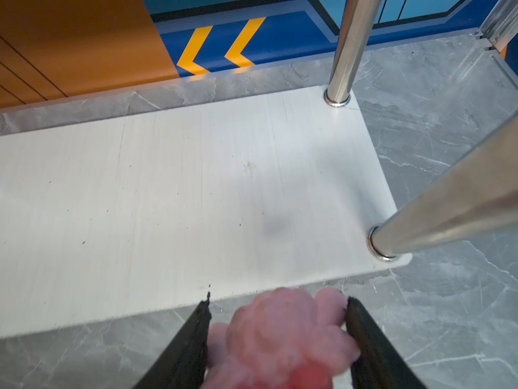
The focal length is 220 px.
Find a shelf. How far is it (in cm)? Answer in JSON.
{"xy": [175, 202], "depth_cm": 21.2}
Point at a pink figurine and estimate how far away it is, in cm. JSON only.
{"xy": [276, 333], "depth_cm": 7.9}
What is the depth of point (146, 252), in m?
0.195
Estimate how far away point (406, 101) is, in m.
0.330
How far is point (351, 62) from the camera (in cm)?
20.6
